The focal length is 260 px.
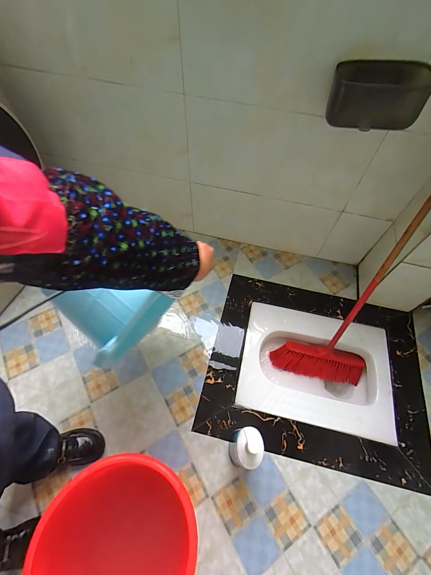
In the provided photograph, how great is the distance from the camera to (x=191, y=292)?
110.5 centimetres

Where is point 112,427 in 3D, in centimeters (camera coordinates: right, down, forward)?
(-32.9, 45.0, 82.4)

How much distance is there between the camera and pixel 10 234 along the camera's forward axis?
0.18 meters

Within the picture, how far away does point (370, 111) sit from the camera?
59.9cm

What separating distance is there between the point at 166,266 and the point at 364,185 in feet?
2.68

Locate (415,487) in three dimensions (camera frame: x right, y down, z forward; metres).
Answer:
(0.610, 0.609, 0.758)

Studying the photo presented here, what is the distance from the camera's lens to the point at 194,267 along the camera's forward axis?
1.405 feet

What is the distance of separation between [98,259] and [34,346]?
92.3 cm

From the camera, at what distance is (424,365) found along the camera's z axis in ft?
3.11

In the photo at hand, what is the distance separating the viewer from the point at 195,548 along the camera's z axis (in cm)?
49.5

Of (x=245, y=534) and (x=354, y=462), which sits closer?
(x=245, y=534)

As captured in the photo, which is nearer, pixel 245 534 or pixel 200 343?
pixel 245 534

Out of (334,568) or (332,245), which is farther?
(332,245)

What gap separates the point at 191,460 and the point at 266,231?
36.21 inches

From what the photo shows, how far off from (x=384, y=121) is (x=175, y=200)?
0.79 metres

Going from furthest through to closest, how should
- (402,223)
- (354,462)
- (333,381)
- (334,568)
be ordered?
(333,381), (402,223), (354,462), (334,568)

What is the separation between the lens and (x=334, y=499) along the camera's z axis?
73.8 cm

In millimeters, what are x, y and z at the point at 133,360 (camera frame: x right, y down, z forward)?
(-296, 264, 935)

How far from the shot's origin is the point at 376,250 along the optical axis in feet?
3.46

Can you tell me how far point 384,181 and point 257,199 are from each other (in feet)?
1.41

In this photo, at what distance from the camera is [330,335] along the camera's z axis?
1006mm

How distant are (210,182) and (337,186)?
18.35 inches

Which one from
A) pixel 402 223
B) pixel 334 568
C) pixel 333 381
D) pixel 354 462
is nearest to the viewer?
pixel 334 568
